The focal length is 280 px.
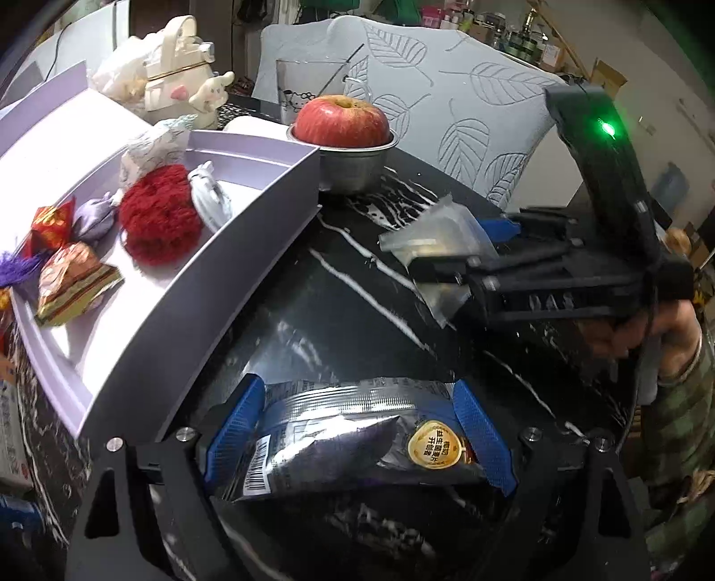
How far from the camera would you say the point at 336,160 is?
188 mm

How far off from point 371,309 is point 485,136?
0.36m

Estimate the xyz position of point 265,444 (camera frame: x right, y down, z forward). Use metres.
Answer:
(-0.034, 0.054, 0.090)

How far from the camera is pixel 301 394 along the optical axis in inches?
4.41

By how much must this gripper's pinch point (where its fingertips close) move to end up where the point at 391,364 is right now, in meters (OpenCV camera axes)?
(0.020, 0.000, 0.021)

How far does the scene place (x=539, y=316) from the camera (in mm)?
100

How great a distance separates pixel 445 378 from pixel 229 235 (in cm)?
14.1

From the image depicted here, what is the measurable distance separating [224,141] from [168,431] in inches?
9.02

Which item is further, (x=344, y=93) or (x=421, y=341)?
(x=344, y=93)

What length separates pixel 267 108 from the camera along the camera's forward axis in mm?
383

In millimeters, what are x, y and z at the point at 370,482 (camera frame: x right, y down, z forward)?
(5, 67, 87)

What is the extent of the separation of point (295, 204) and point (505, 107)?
37.1cm

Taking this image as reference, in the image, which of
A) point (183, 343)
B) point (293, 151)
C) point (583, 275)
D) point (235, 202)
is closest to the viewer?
point (583, 275)

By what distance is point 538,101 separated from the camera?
0.25 metres

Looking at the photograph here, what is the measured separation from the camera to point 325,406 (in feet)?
0.34

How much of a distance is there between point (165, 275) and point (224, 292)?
0.07 m

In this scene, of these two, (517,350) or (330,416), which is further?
(517,350)

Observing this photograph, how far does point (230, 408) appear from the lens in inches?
3.36

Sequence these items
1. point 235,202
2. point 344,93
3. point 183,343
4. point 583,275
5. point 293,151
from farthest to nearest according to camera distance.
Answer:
1. point 344,93
2. point 235,202
3. point 293,151
4. point 183,343
5. point 583,275

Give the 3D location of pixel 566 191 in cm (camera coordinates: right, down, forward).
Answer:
(112.3, -59.2, 106.0)

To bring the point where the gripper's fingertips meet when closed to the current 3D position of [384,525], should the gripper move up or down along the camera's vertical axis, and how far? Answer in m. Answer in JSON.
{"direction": "down", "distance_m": 0.074}

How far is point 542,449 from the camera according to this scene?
0.06 m

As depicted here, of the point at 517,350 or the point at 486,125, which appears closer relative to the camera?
the point at 517,350

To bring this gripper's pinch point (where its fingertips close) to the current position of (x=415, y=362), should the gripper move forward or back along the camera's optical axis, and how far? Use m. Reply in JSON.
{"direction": "forward", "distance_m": 0.024}

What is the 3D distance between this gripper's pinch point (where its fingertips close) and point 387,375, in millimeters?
25

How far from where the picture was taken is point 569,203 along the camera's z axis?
1.08 m

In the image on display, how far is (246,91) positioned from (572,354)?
8.587 feet
